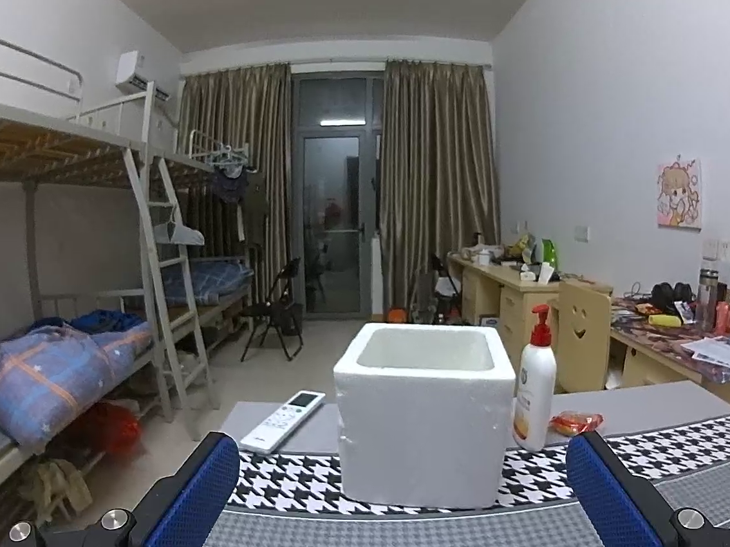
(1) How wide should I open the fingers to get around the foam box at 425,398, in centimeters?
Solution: 16.6 centimeters
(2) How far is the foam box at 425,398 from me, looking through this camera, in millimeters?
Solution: 362 millimeters
